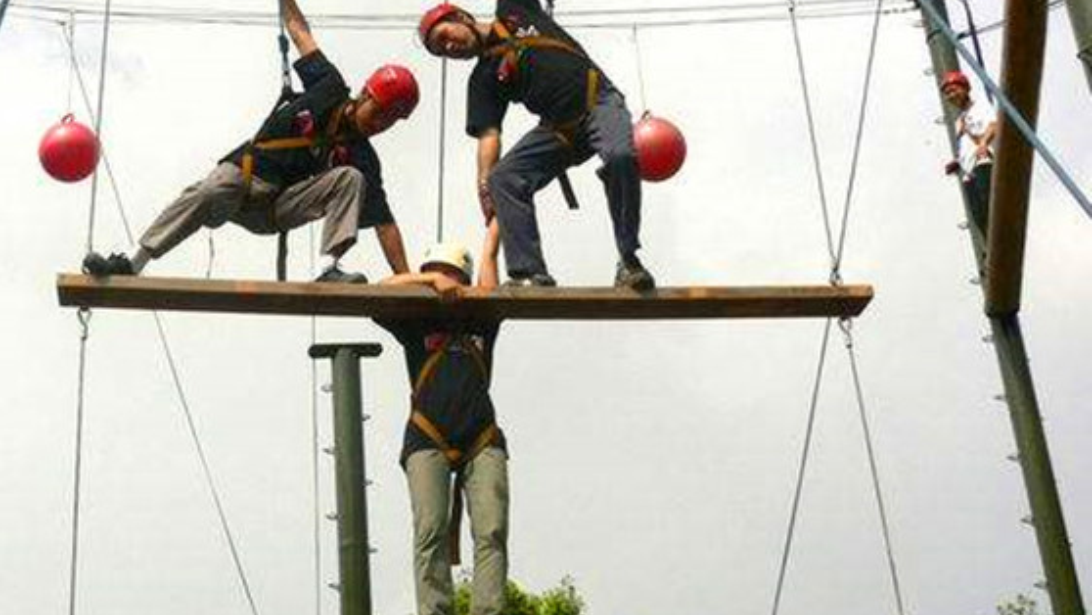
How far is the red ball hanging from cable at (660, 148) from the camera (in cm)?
789.5
